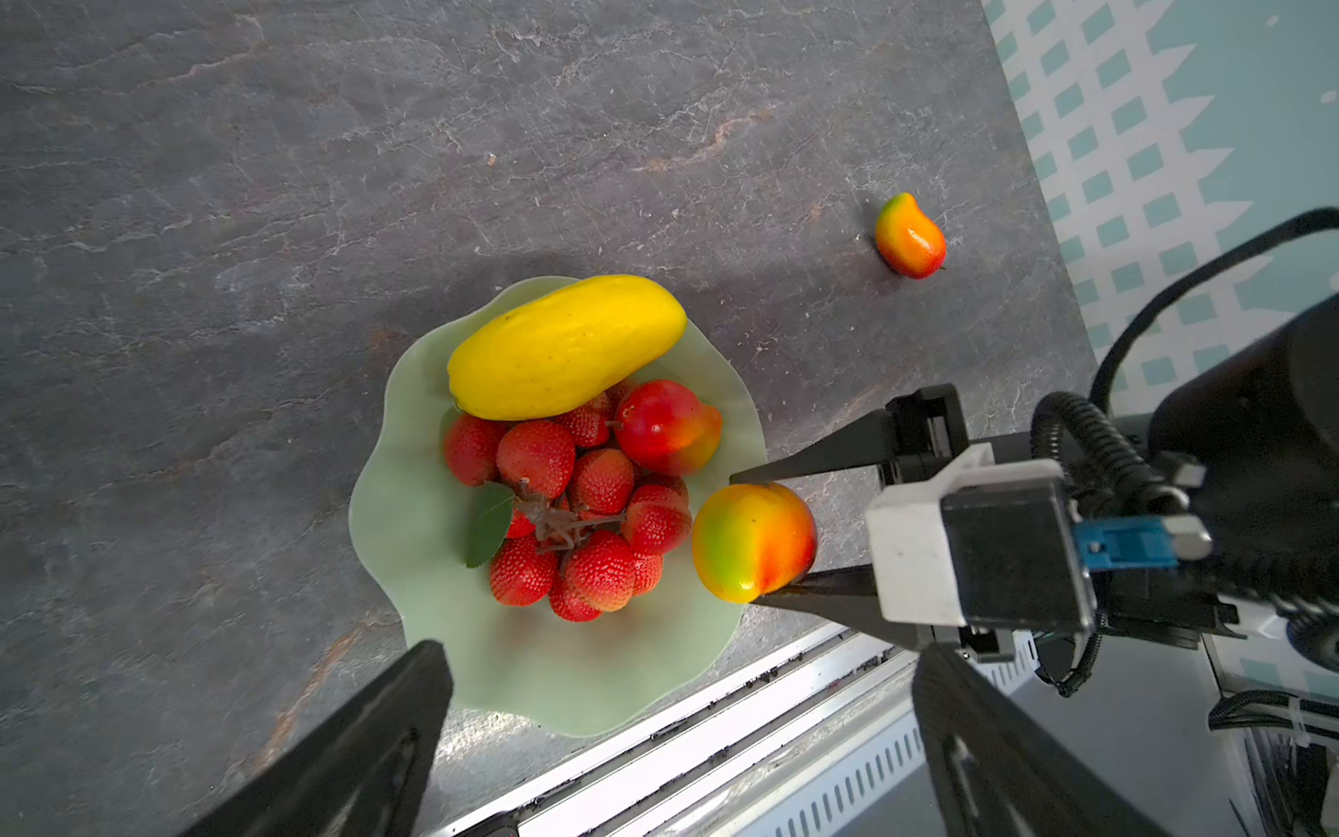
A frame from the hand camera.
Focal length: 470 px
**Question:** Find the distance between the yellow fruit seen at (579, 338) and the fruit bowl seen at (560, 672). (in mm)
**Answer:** Roughly 164 millimeters in a straight line.

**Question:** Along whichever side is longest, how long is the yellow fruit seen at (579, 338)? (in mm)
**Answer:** 118 millimeters end to end.

